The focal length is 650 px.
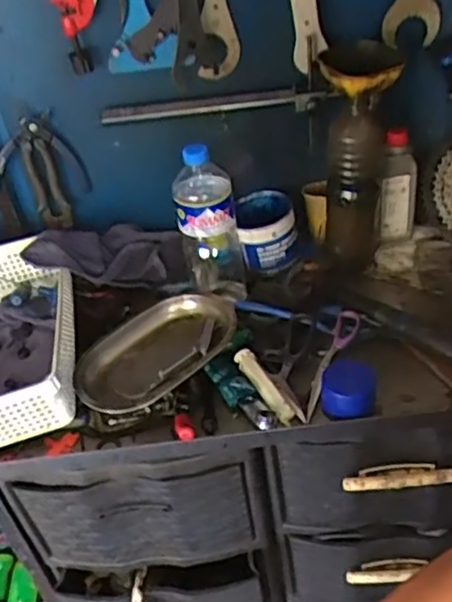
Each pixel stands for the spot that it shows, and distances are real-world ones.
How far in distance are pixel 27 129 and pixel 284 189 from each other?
1.308ft

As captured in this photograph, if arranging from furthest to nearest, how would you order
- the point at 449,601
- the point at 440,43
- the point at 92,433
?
1. the point at 440,43
2. the point at 92,433
3. the point at 449,601

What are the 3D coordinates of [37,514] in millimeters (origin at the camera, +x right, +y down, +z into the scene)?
(-253, 287, 858)

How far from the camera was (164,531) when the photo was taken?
871 mm

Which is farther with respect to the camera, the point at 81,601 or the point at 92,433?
the point at 81,601

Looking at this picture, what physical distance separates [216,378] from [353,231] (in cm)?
33.1

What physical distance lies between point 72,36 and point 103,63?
0.175 feet

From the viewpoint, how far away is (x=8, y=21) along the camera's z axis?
0.847 meters

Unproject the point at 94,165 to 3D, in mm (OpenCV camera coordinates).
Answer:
(-203, -208, 995)

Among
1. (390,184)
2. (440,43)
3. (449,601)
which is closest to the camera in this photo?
(449,601)

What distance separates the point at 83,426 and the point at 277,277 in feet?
1.204

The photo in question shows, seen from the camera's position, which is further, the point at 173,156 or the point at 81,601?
the point at 173,156

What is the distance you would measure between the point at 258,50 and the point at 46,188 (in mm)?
378

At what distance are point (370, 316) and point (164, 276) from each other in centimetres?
32.3

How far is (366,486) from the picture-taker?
81.4cm

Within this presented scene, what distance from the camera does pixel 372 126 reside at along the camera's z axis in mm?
900

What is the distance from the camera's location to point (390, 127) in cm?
93.4

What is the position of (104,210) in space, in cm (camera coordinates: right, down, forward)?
(-19.8, -14.7, 105.2)

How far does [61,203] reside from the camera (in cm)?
102.0

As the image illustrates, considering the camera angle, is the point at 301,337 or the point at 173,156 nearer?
the point at 301,337

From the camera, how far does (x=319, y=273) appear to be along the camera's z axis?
95.4cm

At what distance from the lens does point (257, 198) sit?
102.1 cm

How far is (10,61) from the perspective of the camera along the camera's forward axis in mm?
879
